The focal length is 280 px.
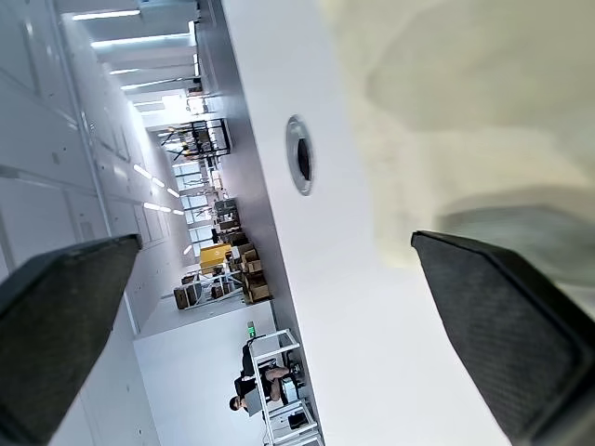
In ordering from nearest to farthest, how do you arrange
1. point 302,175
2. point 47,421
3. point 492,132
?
point 47,421, point 492,132, point 302,175

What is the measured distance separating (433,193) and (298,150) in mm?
181

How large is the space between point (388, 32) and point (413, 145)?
45 mm

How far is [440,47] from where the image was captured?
3.49 inches

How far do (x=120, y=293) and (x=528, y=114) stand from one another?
12.3cm

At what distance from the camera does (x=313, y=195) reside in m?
0.258

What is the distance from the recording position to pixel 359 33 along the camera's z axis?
0.426ft

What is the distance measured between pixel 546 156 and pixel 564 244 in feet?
0.073

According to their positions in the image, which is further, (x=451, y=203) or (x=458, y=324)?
(x=451, y=203)

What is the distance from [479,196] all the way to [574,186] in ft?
0.086

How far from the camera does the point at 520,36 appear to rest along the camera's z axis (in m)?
0.065

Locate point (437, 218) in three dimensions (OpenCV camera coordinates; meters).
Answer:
(0.055, -0.006, 0.109)

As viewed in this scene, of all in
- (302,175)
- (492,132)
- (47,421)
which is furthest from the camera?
(302,175)

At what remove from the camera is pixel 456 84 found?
0.086 meters

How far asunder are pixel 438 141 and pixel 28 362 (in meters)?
0.125

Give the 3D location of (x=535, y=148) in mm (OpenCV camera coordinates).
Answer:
(59, -21, 69)

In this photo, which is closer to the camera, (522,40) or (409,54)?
(522,40)

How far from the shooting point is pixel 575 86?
2.27 inches

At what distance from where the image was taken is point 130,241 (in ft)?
0.302

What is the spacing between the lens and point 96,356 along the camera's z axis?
0.248ft

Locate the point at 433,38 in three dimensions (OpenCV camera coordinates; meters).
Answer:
(0.045, -0.063, 0.090)

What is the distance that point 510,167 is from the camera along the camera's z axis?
7.6 centimetres

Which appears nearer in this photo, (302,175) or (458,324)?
(458,324)
